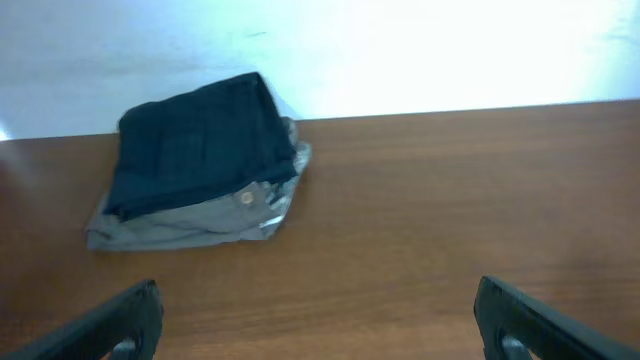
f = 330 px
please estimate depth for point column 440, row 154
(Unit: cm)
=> Roughly 55.4cm.
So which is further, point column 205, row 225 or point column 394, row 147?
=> Point column 394, row 147.
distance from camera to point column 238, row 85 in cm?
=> Roughly 54.2cm.
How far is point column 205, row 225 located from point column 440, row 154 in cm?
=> Roughly 39.2cm.
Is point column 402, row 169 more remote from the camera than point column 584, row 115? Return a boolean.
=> False
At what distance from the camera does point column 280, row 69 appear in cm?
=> Roughly 57.7cm.
